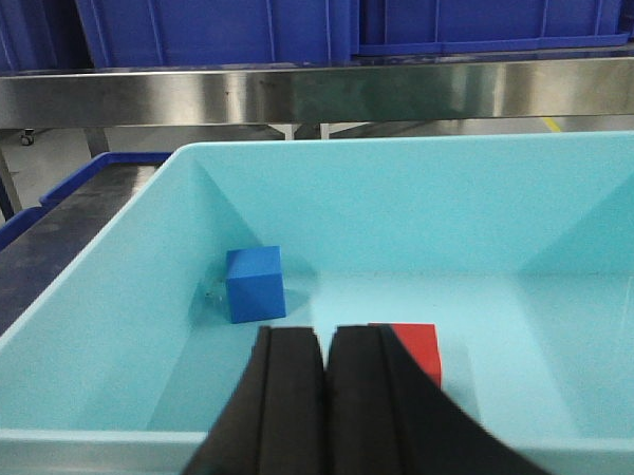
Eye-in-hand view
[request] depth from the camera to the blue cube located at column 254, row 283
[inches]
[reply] It's 12.5 in away.
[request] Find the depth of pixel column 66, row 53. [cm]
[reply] Around 65.3 cm.
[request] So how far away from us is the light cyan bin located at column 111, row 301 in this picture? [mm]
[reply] Close to 240 mm.
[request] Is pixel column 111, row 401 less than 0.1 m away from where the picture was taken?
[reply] No.
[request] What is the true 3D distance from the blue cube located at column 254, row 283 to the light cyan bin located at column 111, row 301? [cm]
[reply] Around 9.5 cm, point to point.
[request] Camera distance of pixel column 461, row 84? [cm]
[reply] 53.3 cm or so.
